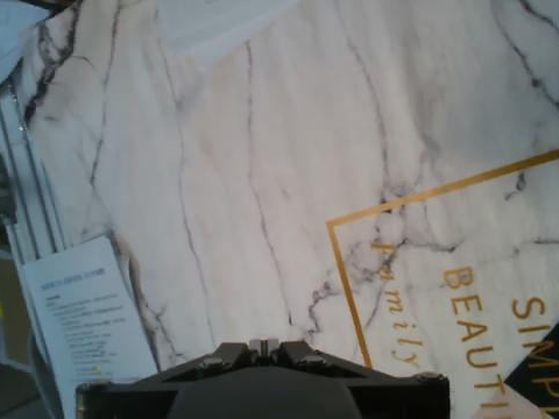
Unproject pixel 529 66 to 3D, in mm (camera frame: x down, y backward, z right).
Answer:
(-80, -299, 140)

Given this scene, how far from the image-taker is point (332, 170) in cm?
38.4

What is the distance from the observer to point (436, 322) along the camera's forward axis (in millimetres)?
365

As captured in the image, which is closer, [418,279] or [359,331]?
[418,279]

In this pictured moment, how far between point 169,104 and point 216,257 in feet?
0.47

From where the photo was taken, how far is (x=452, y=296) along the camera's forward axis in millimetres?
354

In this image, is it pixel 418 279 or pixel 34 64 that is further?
pixel 34 64

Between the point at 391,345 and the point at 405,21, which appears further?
the point at 391,345

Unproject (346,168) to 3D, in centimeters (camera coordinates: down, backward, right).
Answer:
(-3.0, -37.7, 4.8)

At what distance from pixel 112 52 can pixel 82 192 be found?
0.512ft

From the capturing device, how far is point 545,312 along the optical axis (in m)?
0.32

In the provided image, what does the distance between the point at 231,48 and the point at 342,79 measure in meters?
0.10

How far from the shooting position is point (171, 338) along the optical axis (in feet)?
1.72

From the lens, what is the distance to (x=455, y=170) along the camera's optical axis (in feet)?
1.10

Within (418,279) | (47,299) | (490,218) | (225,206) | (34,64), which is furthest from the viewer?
(47,299)

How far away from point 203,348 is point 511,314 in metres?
0.28

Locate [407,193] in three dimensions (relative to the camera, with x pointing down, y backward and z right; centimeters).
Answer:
(-1.1, -35.6, 8.6)

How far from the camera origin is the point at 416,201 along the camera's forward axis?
13.91 inches

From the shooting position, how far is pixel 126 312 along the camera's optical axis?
0.55m

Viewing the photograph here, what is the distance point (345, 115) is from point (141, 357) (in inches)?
13.50

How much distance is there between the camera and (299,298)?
42.5 cm

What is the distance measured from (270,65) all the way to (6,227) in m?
0.45

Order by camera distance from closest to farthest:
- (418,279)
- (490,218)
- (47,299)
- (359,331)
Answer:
(490,218), (418,279), (359,331), (47,299)
